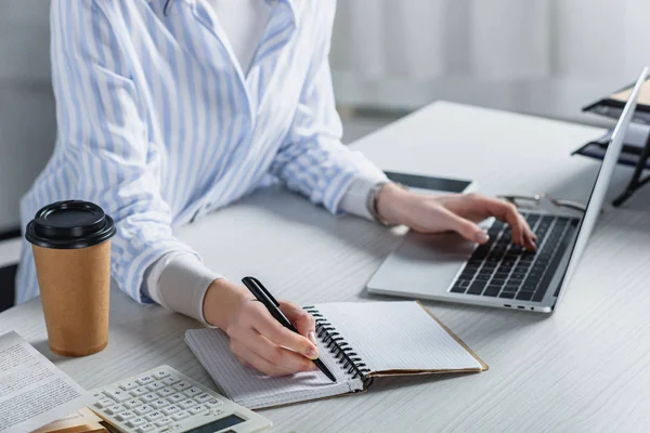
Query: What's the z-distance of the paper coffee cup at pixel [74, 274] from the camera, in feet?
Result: It's roughly 4.6 ft from the lens.
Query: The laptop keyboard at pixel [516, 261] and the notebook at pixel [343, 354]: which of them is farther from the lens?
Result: The laptop keyboard is further.
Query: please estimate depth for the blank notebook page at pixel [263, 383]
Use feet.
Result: The blank notebook page at pixel [263, 383] sits about 4.6 ft away.
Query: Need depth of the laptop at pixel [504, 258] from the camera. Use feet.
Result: 5.4 ft from the camera.
